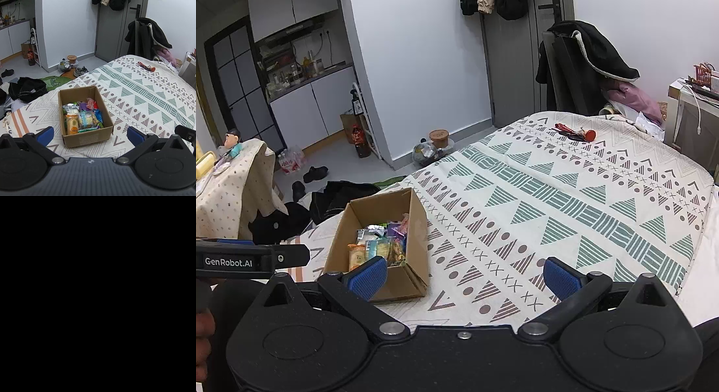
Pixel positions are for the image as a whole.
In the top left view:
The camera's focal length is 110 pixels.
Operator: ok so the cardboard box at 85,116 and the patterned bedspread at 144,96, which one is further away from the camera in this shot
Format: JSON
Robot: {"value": "patterned bedspread"}
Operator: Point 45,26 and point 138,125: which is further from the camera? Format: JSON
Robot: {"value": "point 45,26"}
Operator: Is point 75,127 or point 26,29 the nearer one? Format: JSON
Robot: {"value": "point 75,127"}
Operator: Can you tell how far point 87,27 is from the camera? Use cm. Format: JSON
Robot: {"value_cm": 150.7}
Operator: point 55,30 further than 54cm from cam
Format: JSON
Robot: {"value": true}
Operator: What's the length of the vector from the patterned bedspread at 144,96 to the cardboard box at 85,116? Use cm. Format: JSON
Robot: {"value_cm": 36.7}
